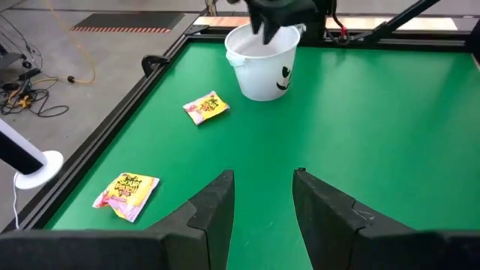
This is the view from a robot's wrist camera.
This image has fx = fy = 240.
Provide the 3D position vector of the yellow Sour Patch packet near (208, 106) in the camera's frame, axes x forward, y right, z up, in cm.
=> (51.7, -7.1, 6.6)
